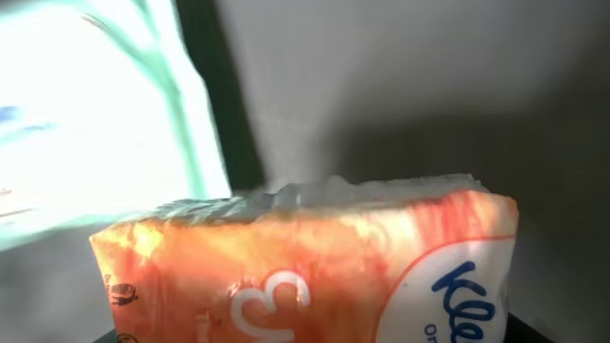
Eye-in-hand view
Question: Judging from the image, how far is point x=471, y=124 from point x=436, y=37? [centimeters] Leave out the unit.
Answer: 3.1

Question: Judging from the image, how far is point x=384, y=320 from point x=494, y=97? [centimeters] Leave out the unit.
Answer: 10.0

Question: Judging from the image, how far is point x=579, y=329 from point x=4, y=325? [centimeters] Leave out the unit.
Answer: 22.4

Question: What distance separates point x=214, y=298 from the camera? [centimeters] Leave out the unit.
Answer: 6.7

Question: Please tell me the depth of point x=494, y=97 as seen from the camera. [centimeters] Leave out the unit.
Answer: 13.6

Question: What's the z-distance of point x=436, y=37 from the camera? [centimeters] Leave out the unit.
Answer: 13.5

